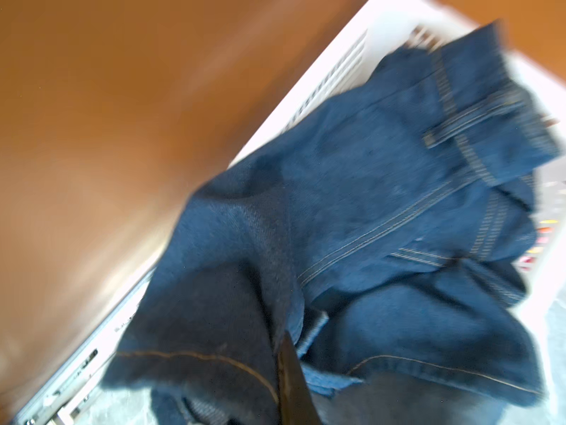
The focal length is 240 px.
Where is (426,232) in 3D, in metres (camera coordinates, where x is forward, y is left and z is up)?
(0.224, -0.131, -0.017)

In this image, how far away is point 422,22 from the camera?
25.0 cm

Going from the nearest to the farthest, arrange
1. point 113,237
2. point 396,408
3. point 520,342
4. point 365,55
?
point 520,342, point 396,408, point 365,55, point 113,237

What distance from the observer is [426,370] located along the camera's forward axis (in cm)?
21.5

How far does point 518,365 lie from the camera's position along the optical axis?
18.1cm

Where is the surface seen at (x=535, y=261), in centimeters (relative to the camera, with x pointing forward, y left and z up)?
(21.2, -21.4, -3.9)

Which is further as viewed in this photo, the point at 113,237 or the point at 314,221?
the point at 113,237

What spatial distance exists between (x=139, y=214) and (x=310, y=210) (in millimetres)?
224

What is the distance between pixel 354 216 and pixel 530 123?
13.3 cm

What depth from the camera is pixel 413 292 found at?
23.5 cm

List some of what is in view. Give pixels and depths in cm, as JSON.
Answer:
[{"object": "denim skirt", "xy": [366, 191], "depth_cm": 23.8}]

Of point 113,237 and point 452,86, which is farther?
point 113,237

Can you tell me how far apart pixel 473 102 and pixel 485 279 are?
0.134 m

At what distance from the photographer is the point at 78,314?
0.949 ft

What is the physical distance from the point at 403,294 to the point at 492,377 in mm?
76

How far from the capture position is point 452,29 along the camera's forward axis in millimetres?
244

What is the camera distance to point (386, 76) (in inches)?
9.03

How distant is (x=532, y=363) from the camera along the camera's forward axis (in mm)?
180
